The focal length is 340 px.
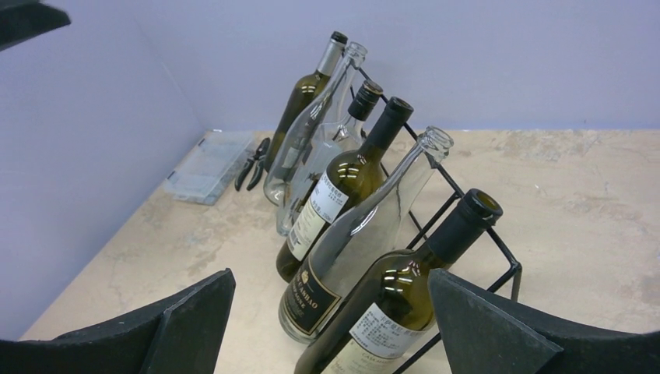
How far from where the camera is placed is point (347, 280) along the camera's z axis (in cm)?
35.8

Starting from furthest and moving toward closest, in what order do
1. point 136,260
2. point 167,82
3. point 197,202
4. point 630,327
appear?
1. point 167,82
2. point 197,202
3. point 136,260
4. point 630,327

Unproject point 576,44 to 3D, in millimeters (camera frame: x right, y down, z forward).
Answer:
(363, -221, 505)

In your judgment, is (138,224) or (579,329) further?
(138,224)

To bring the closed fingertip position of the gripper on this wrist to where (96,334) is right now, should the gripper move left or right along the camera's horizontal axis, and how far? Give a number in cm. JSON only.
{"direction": "left", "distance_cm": 4.9}

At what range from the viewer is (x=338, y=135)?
458 millimetres

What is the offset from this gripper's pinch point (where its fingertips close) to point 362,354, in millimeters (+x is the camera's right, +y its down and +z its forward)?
(26, 110, 155)

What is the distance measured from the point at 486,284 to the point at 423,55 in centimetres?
40.2

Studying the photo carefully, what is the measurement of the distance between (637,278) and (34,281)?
3.226 feet

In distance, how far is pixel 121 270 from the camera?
25.93 inches

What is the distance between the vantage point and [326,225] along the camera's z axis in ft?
1.39

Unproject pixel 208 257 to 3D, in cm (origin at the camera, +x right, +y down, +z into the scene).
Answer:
(-23.5, 12.2, 61.9)

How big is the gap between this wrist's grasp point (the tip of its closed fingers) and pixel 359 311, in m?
0.17

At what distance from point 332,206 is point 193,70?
0.65 metres

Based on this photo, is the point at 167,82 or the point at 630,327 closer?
the point at 630,327

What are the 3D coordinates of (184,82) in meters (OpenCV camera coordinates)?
(-0.401, -0.285, 0.887)

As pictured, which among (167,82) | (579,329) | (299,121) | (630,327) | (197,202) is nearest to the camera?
(579,329)

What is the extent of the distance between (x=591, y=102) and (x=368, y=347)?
0.55 m

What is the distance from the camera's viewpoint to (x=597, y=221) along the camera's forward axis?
1.502 feet

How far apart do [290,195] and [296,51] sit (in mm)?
333

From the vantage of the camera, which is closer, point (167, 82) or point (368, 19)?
point (368, 19)

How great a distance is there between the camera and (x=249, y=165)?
2.547 ft

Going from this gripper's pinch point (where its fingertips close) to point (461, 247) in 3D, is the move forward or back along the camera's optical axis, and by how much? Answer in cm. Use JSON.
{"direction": "forward", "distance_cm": 11.1}

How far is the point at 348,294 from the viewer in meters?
0.36

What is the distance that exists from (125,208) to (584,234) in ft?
2.98

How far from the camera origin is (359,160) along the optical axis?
1.323 ft

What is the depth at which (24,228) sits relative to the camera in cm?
63.4
